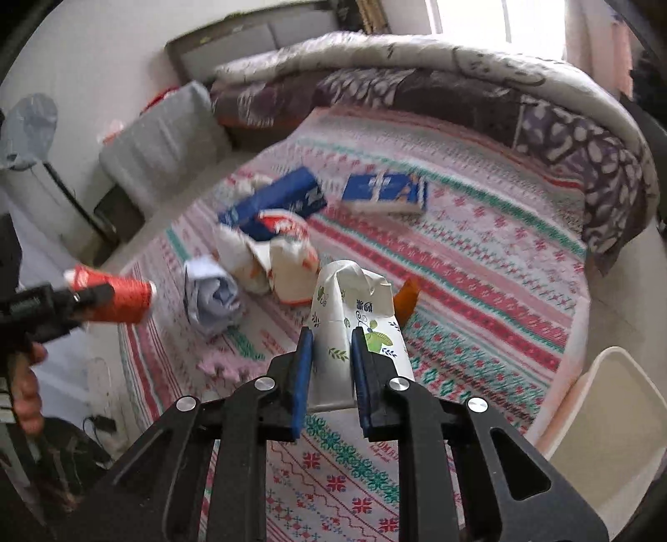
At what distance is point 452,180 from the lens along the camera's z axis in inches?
11.85

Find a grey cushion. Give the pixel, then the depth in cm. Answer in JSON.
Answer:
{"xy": [159, 141], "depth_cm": 97.4}

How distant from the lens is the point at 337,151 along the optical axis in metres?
0.408

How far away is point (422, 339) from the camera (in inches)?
8.17

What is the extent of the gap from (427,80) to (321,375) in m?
0.575

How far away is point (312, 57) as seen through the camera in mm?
644

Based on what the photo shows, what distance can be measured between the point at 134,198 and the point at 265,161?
109.0 centimetres

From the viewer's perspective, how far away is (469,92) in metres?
0.342

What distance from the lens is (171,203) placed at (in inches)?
45.45

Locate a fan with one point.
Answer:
(31, 129)

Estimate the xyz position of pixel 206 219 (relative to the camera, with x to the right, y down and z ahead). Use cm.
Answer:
(-22.4, -9.4, 40.8)

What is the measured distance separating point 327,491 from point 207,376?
168mm

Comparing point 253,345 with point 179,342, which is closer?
point 253,345

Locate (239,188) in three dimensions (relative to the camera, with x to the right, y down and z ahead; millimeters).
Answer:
(-147, -131, 370)

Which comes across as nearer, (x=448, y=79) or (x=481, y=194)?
(x=481, y=194)

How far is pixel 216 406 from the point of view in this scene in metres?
0.069

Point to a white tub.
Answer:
[617, 400]

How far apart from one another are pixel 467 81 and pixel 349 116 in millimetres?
283

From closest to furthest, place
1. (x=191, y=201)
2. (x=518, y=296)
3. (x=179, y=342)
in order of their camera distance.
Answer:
1. (x=518, y=296)
2. (x=179, y=342)
3. (x=191, y=201)

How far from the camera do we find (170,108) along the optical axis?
3.019ft

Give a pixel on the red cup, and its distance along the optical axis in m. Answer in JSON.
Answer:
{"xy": [125, 298], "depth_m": 0.163}
